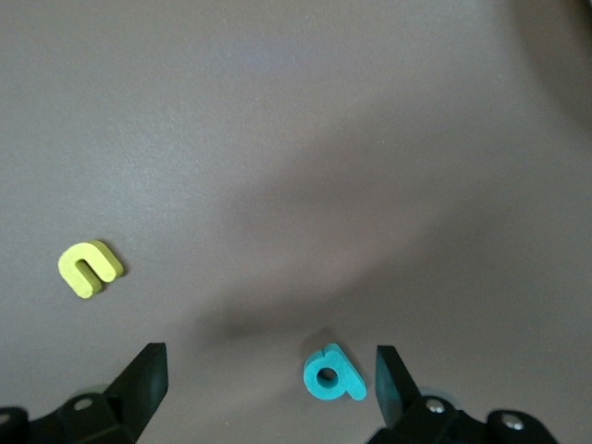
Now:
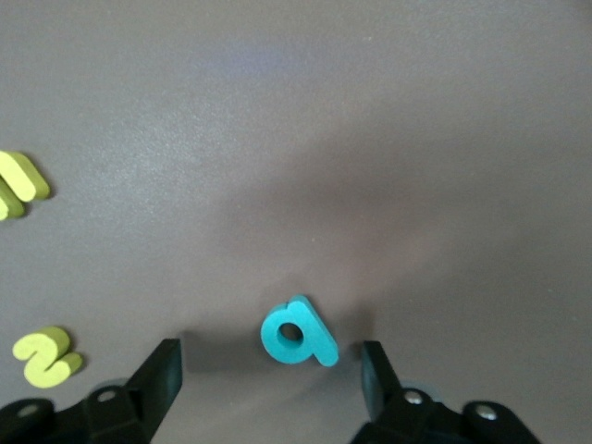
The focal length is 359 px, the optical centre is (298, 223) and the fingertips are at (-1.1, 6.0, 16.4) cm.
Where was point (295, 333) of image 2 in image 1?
[331, 374]
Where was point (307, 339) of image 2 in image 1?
[341, 378]
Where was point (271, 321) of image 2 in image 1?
[311, 368]
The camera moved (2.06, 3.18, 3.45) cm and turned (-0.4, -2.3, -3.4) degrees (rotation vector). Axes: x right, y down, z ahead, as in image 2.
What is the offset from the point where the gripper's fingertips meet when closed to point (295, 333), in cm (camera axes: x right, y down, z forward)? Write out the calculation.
In image 1: (331, 374)
Lens distortion: small
Without the rotation = (331, 374) rotated by (0.4, 2.3, 3.4) degrees = (336, 374)
Shift in x = 336 - 295 = 41 px
Pixels from centre = 336 - 298 = 38 px
Depth = (focal length * move right - pixels from centre * move ahead) / shift = (359 * 2.06 - 38 * 3.45) / 41 = (739.54 - 131.1) / 41 = 608.44 / 41 = 14.8 cm
Right of the camera = (x - centre x) * depth / focal length = (295 - 298) * 14.8 / 359 = -0.1 cm
Down from the camera = (y - centre y) * depth / focal length = (333 - 223) * 14.8 / 359 = 4.5 cm
From the fingertips = (right, down, depth) - fingertips = (-0.1, 4.5, 14.8) - (-1.1, 6.0, 16.4) = (1.0, -1.5, -1.6) cm
Between the fingers? maybe
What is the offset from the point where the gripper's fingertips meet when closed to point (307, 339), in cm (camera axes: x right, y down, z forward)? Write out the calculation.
In image 1: (341, 378)
Lens distortion: small
Without the rotation = (341, 378) rotated by (0.4, 2.3, 3.4) degrees = (346, 379)
Shift in y = 379 - 339 = 40 px
Pixels from centre = 379 - 223 = 156 px
Depth = (focal length * move down - pixels from centre * move ahead) / shift = (359 * 3.18 - 156 * 3.45) / 40 = (1141.62 - 538.2) / 40 = 603.42 / 40 = 15.1 cm
Right of the camera = (x - centre x) * depth / focal length = (307 - 298) * 15.1 / 359 = 0.4 cm
Down from the camera = (y - centre y) * depth / focal length = (339 - 223) * 15.1 / 359 = 4.9 cm
From the fingertips = (right, down, depth) - fingertips = (0.4, 4.9, 15.1) - (-1.1, 6.0, 16.4) = (1.5, -1.1, -1.3) cm
Between the fingers? maybe
